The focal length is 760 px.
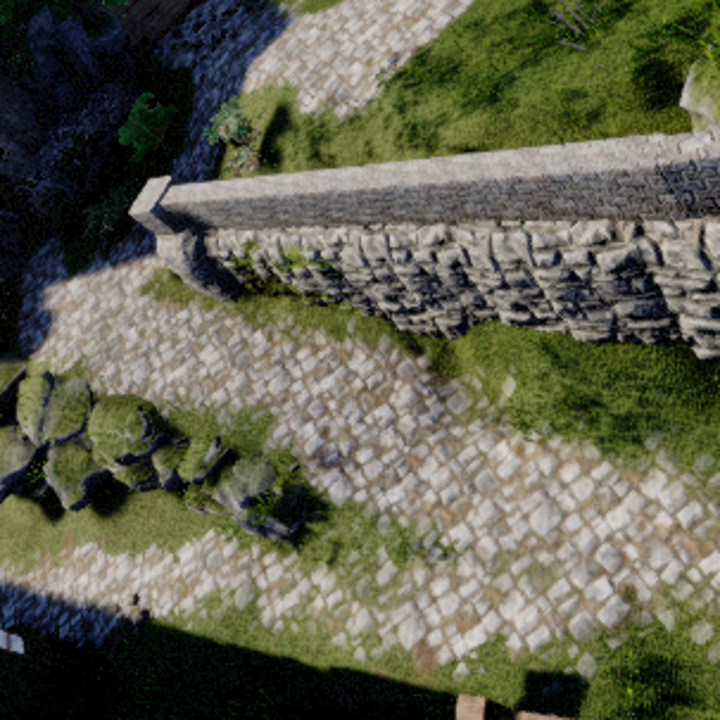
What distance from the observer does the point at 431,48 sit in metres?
12.7

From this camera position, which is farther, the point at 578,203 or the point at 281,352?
the point at 281,352

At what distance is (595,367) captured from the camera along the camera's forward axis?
12.2 meters

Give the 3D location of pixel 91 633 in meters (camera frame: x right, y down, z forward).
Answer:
(-5.83, 5.74, 17.87)

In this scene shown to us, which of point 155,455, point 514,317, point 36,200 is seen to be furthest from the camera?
point 36,200

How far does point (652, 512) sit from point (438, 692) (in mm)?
4112

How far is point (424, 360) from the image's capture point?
15152 mm

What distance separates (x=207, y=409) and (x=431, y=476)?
18.1 feet

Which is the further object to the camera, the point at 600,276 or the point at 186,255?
the point at 186,255

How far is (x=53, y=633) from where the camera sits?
733 inches

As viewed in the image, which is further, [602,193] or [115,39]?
[115,39]

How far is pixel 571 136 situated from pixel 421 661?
8221 millimetres

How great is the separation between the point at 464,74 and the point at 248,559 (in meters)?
10.2

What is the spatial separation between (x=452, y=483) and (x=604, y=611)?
3280 mm

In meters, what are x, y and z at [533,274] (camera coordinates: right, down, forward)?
(2.57, -1.31, 11.26)

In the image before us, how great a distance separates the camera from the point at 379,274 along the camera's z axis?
13549mm

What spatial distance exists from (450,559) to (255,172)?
8.83 metres

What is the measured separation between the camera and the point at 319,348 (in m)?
16.4

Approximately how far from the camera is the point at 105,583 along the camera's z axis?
717 inches

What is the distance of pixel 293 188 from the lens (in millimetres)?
13322

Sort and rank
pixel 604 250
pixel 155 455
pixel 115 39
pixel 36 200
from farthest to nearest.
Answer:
pixel 36 200 > pixel 115 39 > pixel 155 455 > pixel 604 250

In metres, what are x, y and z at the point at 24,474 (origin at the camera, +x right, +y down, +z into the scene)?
(-8.74, 2.82, 20.69)

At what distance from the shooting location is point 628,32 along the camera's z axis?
9.90m
